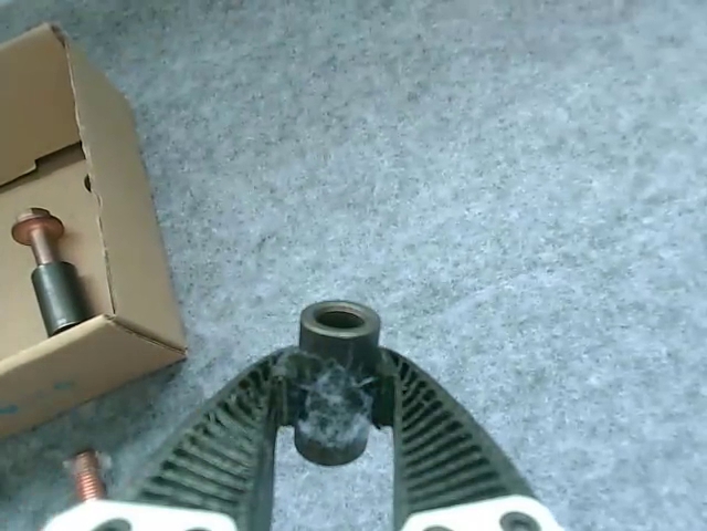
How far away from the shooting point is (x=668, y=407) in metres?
0.167

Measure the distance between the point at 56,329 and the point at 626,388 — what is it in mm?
218

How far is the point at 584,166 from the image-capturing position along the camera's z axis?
20.6cm

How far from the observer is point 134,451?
0.196 metres

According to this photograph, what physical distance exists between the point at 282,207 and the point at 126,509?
6.47 inches

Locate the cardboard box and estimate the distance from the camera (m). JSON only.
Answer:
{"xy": [134, 288], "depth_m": 0.185}

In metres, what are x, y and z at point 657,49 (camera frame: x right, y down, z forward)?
(0.129, -0.096, 0.220)

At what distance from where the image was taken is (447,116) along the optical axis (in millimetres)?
228

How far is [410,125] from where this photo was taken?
0.754 feet

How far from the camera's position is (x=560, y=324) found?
0.603ft

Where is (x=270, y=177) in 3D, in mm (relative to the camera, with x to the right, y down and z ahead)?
(-45, -41, 234)

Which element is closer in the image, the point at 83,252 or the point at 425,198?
the point at 425,198

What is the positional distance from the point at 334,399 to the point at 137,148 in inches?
7.75

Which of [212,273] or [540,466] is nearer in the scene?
[540,466]

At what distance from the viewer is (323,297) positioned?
0.675 ft

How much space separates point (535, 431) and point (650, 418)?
0.123ft

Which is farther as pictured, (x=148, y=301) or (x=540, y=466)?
(x=148, y=301)

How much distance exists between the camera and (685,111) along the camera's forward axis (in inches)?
8.13

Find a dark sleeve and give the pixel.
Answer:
(337, 333)
